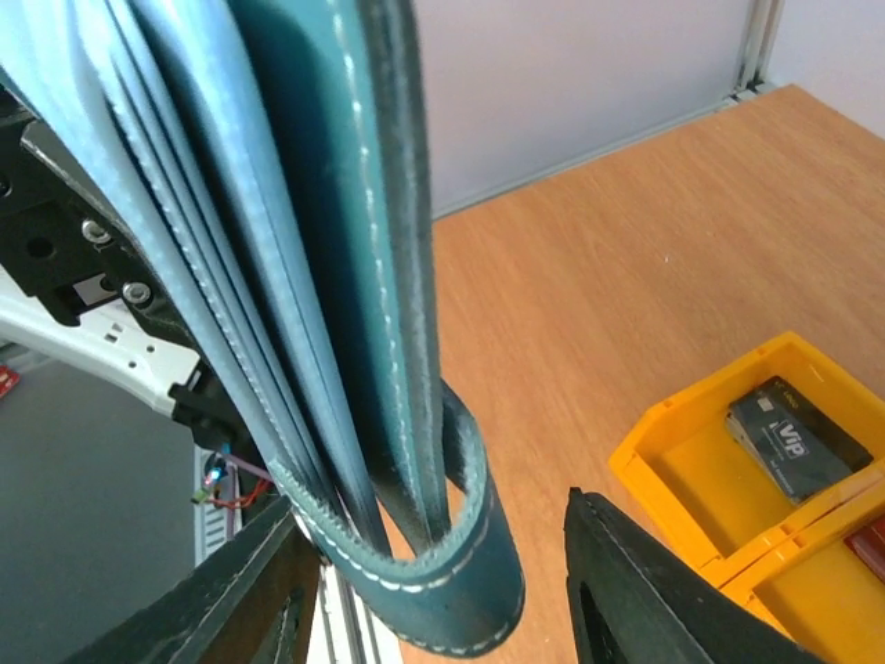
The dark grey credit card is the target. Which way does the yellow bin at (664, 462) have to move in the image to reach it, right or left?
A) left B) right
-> B)
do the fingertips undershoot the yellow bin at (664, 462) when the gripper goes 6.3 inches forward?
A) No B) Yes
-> B)
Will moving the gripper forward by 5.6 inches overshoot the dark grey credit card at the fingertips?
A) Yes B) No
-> B)
